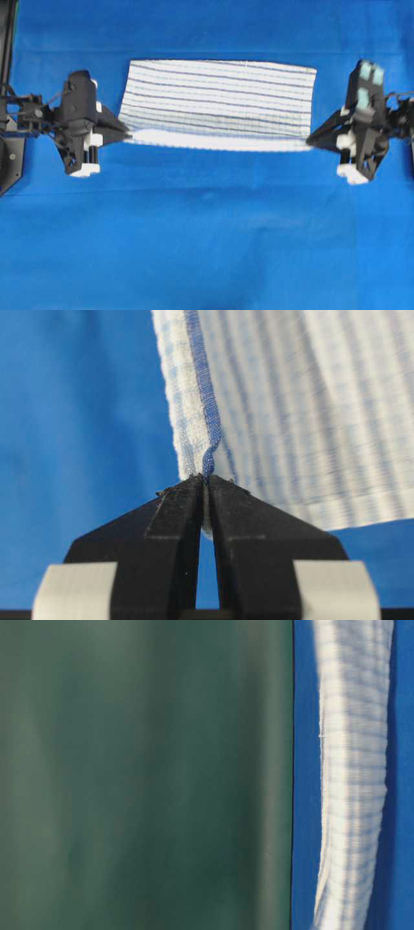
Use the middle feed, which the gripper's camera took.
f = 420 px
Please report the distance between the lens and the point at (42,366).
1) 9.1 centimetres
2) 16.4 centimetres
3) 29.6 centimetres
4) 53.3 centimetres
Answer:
3) 29.6 centimetres
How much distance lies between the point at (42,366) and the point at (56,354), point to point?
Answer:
1.3 centimetres
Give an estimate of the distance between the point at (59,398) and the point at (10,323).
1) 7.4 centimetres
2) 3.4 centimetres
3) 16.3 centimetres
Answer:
1) 7.4 centimetres
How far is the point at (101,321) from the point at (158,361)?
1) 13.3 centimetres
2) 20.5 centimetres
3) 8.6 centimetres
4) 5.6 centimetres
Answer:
4) 5.6 centimetres
